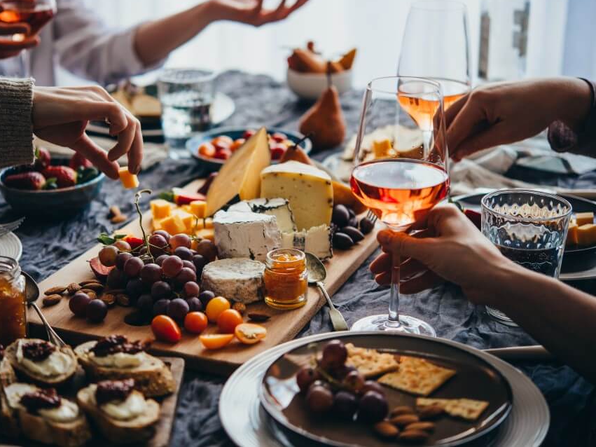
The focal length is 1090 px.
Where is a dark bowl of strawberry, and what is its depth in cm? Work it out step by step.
Location: (51, 186)
Edges: (1, 190), (103, 181)
Size in pixels = √((103 - 1)² + (190 - 181)²) = 102 px
Actual size ≈ 11.9 cm
Distance from the camera = focal length × actual size / size in pixels = 1090 × 11.9 / 102 = 127.2 cm
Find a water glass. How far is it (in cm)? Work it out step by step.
Location: (527, 231)
Edges: (514, 324), (522, 189)
Size in pixels = √((522 - 514)² + (324 - 189)²) = 135 px
Actual size ≈ 12.4 cm
Distance from the camera = focal length × actual size / size in pixels = 1090 × 12.4 / 135 = 100.1 cm
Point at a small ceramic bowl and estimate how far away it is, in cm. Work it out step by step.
Location: (50, 197)
Edges: (3, 195), (97, 195)
Size in pixels = 97 - 3 = 94 px
Actual size ≈ 10.9 cm
Distance from the camera = focal length × actual size / size in pixels = 1090 × 10.9 / 94 = 126.4 cm
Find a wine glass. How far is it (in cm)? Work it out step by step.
Location: (400, 171)
Edges: (394, 328), (405, 78)
Size in pixels = √((405 - 394)² + (328 - 78)²) = 250 px
Actual size ≈ 21.4 cm
Distance from the camera = focal length × actual size / size in pixels = 1090 × 21.4 / 250 = 93.3 cm
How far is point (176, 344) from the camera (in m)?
0.977
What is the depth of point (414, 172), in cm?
91.6
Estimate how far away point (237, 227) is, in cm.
109.9
